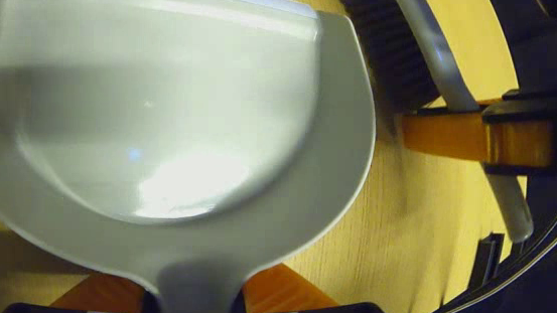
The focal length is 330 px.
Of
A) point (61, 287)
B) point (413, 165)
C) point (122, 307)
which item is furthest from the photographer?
point (413, 165)

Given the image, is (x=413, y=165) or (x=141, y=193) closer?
(x=141, y=193)

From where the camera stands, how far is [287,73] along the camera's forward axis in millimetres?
160

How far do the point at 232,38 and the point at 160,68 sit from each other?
4.0 centimetres

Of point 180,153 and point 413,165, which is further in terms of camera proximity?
point 413,165

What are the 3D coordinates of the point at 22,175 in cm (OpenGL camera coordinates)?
(-9.8, -1.1, -9.6)

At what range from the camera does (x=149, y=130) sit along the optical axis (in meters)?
0.132

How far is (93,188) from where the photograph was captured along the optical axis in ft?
0.389

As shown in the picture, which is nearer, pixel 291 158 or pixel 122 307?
pixel 122 307

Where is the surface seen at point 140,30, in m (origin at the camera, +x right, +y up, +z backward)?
(-0.060, 0.065, -0.125)

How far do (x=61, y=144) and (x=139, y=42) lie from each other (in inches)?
2.47

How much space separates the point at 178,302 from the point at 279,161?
86 mm

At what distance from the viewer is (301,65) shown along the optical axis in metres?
0.164

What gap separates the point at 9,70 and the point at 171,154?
8.7cm

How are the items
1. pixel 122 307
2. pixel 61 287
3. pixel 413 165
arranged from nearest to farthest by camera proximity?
1. pixel 122 307
2. pixel 61 287
3. pixel 413 165

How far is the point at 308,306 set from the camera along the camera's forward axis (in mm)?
95

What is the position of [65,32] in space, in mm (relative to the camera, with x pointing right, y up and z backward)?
(-91, 62, -109)

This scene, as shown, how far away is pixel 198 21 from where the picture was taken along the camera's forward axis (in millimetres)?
136

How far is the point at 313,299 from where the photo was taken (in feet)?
0.324

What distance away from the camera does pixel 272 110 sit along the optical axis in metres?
0.157

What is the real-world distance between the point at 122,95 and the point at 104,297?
0.095 metres

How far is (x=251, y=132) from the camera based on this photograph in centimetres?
15.2

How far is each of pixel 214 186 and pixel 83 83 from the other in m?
0.079
